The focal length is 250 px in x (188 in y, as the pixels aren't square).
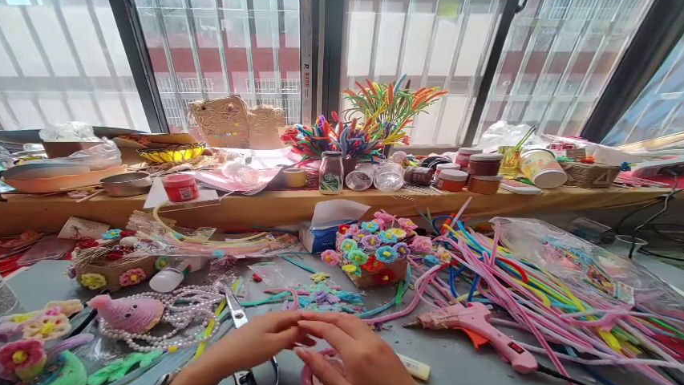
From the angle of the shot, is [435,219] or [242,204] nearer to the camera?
[242,204]

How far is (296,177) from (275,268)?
0.293 m

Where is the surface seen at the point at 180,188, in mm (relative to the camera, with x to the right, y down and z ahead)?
(-314, -8, 460)

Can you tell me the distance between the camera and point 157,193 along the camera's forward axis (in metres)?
0.485

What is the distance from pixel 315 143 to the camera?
0.655 metres

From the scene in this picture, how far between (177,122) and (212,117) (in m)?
0.215

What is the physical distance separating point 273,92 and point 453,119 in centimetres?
82.2

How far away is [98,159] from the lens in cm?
56.8

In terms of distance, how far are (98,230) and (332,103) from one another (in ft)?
3.127

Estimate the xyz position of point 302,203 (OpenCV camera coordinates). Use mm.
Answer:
(-91, 35, 557)

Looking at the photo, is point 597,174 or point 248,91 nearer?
point 597,174

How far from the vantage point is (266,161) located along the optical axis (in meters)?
0.845

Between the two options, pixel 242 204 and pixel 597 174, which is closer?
pixel 242 204

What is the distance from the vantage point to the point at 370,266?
1.388 ft

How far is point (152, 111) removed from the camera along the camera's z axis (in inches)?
38.50

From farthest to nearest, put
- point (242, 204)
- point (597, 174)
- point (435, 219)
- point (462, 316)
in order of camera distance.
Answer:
point (597, 174)
point (435, 219)
point (242, 204)
point (462, 316)

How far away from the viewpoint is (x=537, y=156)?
2.525 feet

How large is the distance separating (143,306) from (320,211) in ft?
1.156

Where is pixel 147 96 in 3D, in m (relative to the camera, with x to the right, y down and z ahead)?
(-0.776, -0.503, 0.954)

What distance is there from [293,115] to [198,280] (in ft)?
3.076

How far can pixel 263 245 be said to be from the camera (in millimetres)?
516

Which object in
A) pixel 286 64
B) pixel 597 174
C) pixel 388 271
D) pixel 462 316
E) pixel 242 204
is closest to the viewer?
pixel 462 316

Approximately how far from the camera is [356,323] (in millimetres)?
240
